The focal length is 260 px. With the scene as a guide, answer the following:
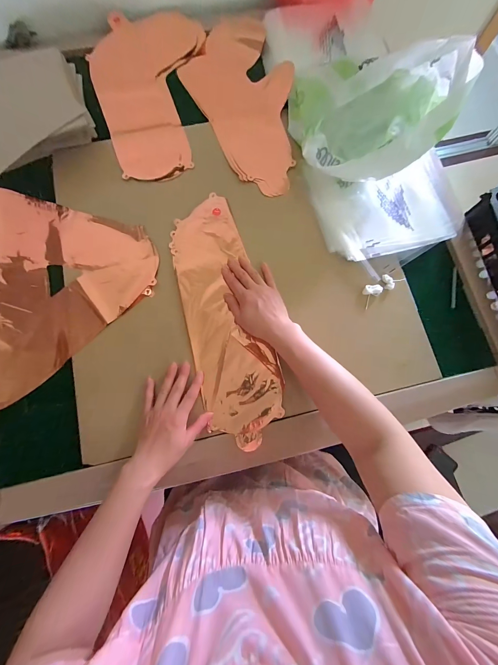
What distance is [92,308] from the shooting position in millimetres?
447

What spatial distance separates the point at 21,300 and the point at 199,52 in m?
0.637

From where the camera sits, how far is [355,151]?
49.6cm

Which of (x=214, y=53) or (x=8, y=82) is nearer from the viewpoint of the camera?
(x=8, y=82)

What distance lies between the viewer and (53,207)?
0.488 meters

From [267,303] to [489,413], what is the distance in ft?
1.670

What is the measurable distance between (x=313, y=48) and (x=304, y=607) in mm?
911

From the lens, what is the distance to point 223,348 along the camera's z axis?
44.4 cm

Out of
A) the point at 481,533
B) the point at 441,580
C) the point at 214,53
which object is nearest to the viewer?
the point at 441,580

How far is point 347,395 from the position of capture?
0.355 meters

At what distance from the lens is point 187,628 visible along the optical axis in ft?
0.784

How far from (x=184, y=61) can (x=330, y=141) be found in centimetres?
37.4

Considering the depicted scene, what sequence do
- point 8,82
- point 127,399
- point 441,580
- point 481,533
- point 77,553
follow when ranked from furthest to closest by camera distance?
1. point 8,82
2. point 127,399
3. point 77,553
4. point 481,533
5. point 441,580

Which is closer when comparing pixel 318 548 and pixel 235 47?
pixel 318 548

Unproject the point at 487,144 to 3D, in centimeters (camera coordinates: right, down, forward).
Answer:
(133.3, -105.1, 146.5)

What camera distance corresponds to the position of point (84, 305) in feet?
1.474

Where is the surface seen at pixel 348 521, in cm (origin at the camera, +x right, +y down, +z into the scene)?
(12.0, 22.7, 31.5)

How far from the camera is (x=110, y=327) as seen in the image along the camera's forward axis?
44.2 cm

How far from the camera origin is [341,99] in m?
0.401

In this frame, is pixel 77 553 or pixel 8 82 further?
pixel 8 82

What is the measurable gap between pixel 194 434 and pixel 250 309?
0.686ft

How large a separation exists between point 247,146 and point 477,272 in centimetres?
50.4

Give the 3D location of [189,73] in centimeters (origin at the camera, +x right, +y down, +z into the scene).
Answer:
(-12.8, -55.5, 56.3)
